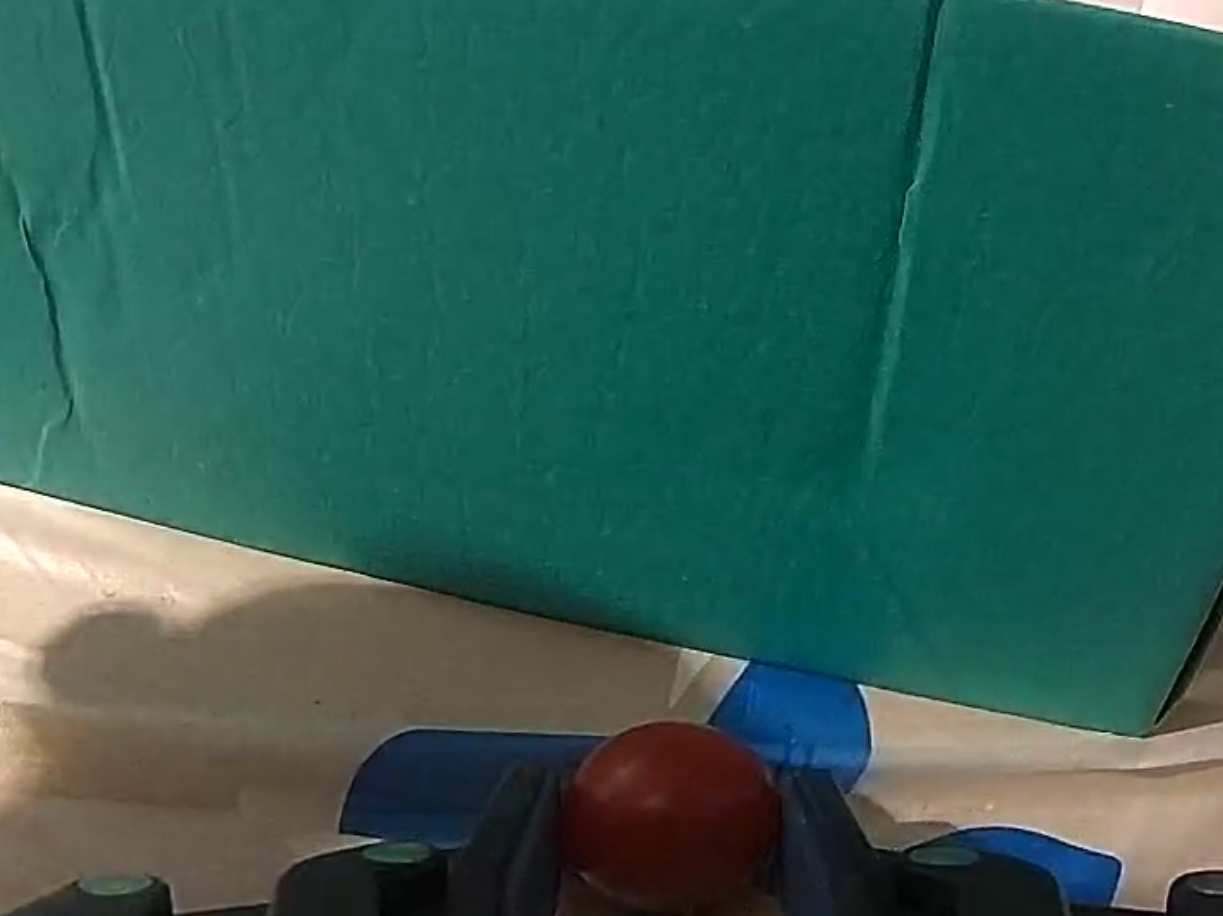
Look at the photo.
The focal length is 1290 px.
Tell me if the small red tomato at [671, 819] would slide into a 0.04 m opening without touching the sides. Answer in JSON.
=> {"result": true}
